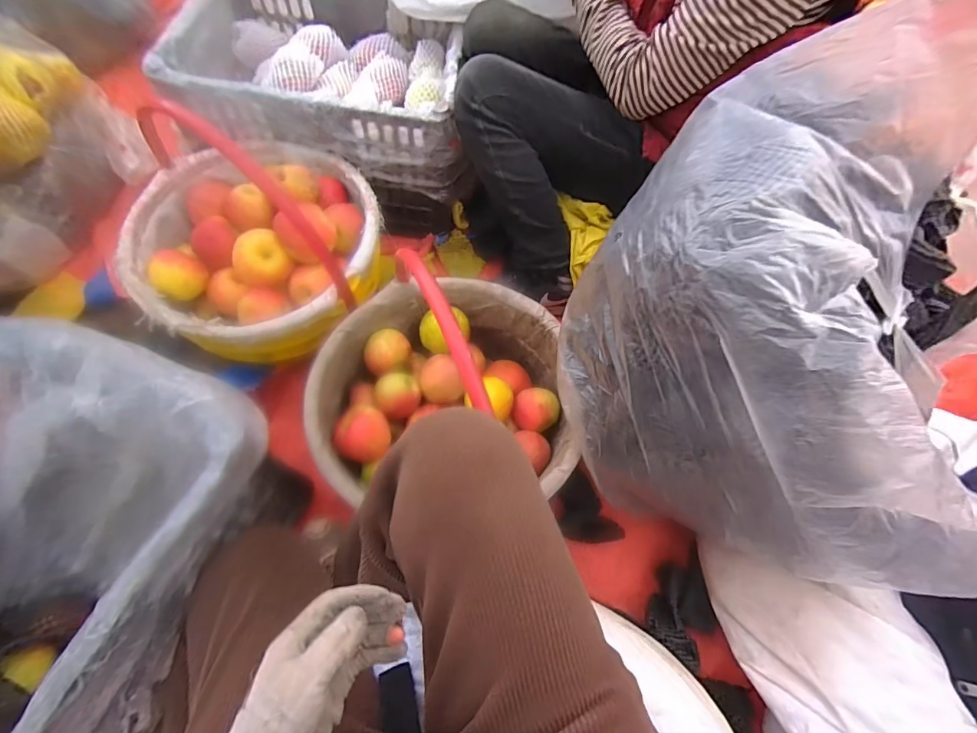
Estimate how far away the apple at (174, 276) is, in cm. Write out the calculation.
Edges: (147, 276), (209, 276)
True size ~ 9.4 cm
Apparent size = 209 - 147 = 62 px
Focal length ~ 450 px
Distance from the camera = focal length * true size / apparent size = 450 * 9.4 / 62 = 68.2 cm
